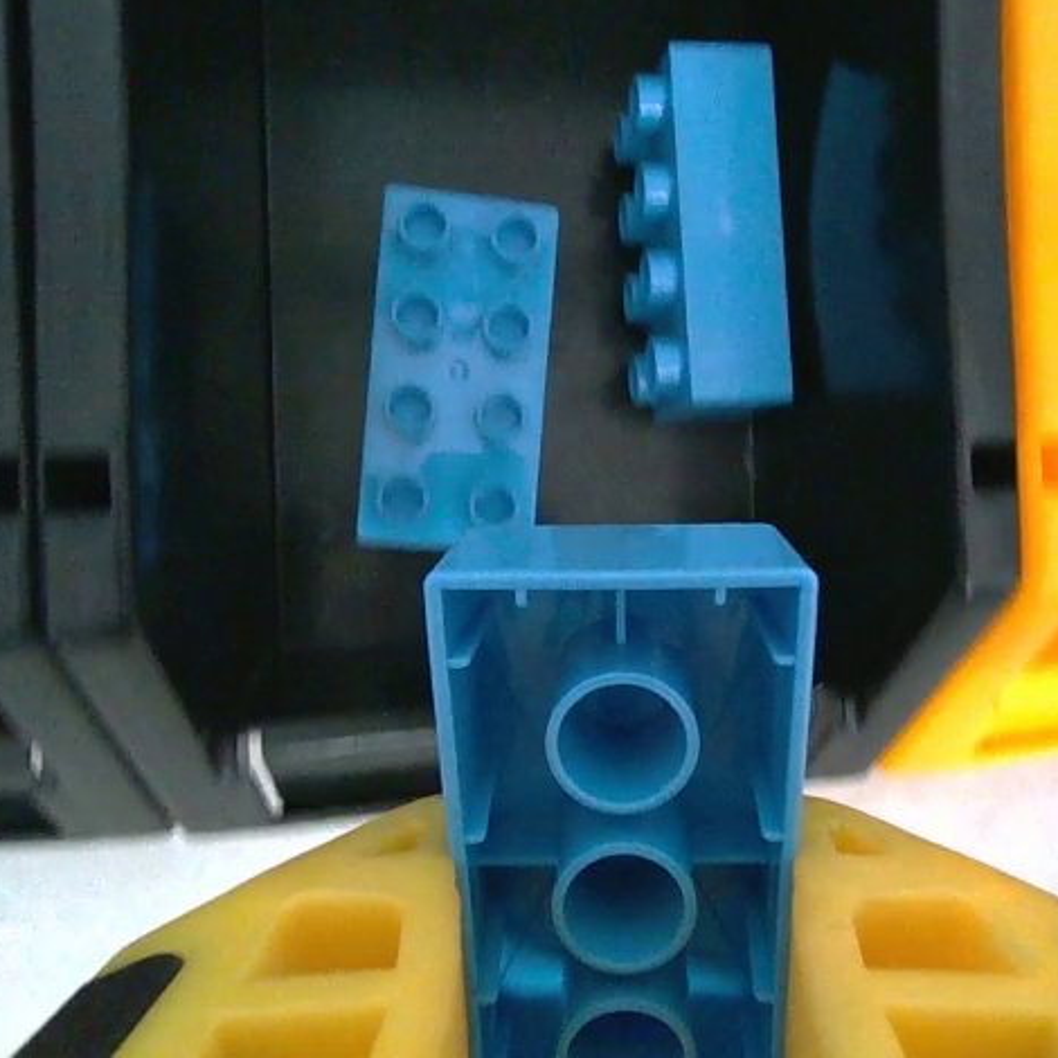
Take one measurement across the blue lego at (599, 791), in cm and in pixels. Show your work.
True size: about 2.9 cm
Opposite edges: (444, 791), (800, 791)
Size in the image = 800 - 444 = 356 px
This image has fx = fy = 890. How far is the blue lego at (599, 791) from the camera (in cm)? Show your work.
Depth = focal length * true size / size in the image = 890 * 2.9 / 356 = 7.2 cm
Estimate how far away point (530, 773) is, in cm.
8.4
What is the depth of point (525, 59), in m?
0.178
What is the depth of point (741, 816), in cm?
8.1
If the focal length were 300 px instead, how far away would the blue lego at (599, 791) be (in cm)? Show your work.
Depth = focal length * true size / size in the image = 300 * 2.9 / 356 = 2.4 cm
